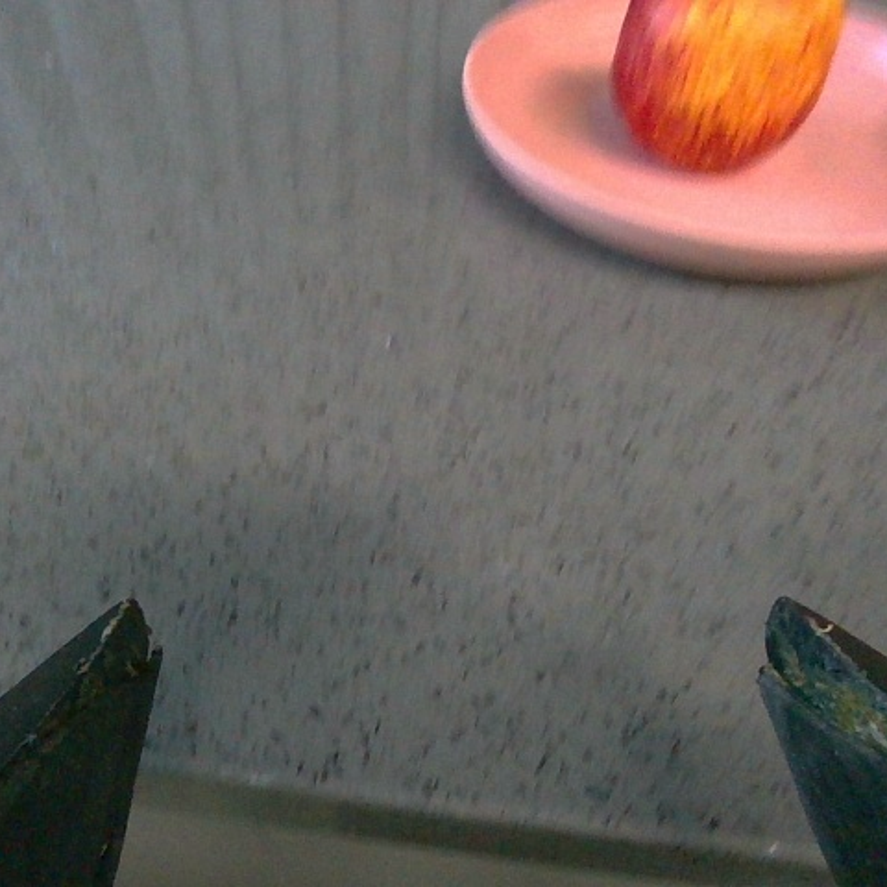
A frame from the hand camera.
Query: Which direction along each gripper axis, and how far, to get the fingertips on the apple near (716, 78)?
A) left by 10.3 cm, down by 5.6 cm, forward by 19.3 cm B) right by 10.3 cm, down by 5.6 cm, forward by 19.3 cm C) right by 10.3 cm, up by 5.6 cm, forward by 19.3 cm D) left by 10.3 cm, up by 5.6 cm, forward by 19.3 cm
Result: C
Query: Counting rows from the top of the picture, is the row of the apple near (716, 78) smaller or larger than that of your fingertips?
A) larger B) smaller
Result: B
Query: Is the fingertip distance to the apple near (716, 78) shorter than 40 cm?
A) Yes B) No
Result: A
